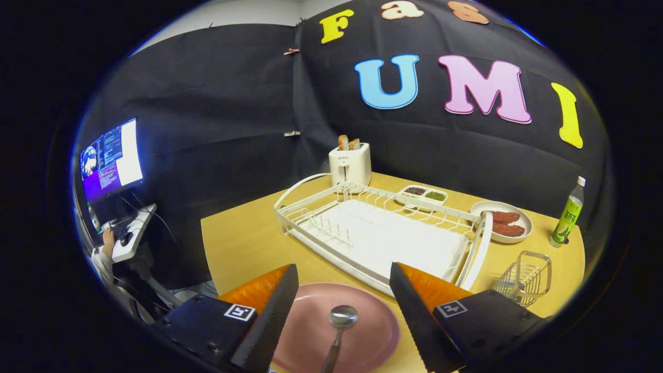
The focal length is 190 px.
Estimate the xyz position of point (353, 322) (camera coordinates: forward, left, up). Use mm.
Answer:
(178, -24, -202)

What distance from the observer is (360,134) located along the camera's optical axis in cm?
88.8

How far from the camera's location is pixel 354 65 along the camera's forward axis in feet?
2.446

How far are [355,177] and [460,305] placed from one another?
0.562 m

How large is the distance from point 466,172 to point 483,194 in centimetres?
12.6

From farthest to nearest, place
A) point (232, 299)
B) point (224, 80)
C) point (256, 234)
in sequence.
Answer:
point (224, 80) > point (256, 234) > point (232, 299)

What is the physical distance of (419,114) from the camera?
0.648 m

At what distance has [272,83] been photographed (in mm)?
890

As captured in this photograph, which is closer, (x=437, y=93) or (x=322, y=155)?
(x=437, y=93)

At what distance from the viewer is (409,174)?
0.779 meters

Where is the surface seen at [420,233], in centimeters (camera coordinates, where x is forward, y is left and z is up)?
(37.3, -20.1, -12.1)

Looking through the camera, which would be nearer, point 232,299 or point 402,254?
point 232,299

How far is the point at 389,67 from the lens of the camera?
2.092ft

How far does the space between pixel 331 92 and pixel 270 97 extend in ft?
1.146

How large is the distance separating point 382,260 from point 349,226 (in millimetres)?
148

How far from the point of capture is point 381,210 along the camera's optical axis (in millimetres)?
497

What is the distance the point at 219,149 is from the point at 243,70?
534mm

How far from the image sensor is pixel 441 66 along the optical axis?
1.581 feet

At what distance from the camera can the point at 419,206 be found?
40.4 centimetres

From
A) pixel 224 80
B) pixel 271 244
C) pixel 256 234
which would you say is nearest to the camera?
pixel 271 244

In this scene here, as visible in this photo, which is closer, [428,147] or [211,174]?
[428,147]

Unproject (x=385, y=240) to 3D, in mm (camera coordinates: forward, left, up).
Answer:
(368, -114, -132)

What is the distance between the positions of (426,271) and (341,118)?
0.898 metres
